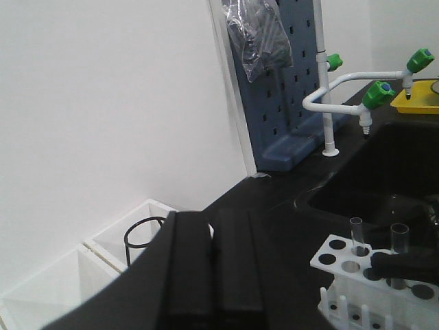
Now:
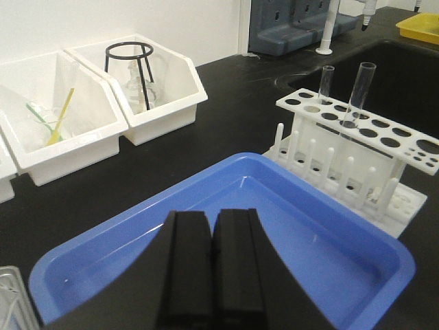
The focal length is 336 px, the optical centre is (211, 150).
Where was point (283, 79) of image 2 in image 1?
[301, 198]
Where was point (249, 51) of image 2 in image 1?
[258, 171]
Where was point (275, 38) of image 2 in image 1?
[280, 154]
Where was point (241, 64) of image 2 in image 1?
[254, 190]
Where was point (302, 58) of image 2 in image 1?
[312, 166]
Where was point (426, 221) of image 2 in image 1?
out of view
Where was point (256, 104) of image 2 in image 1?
[284, 240]
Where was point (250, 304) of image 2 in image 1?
on the gripper
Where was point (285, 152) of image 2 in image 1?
[335, 307]
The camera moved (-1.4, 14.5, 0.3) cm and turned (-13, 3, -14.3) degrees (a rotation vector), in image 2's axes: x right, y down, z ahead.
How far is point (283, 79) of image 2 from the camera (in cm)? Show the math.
Match in image 1: (301, 198)
Lens distortion: small
Without the rotation = (301, 198) rotated by (13, -3, 14.3) degrees = (277, 140)
Parallax in y = 140 - 79 = 61 px
Pixels from centre = 140 - 150 = -10 px
Depth = (focal length * move down - pixels from centre * move ahead) / parallax = (336 * 14.5 - (-10) * 0.3) / 61 = (4872 - (-3)) / 61 = 4875 / 61 = 79.9 cm
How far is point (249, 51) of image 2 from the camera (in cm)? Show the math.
Match in image 1: (258, 171)
Lens distortion: small
Without the rotation = (258, 171) rotated by (13, -3, 14.3) degrees = (243, 104)
Parallax in y = 104 - 51 = 53 px
Pixels from centre = 104 - 150 = -46 px
Depth = (focal length * move down - pixels from centre * move ahead) / parallax = (336 * 14.5 - (-46) * 0.3) / 53 = (4872 - (-13.8)) / 53 = 4885.8 / 53 = 92.2 cm
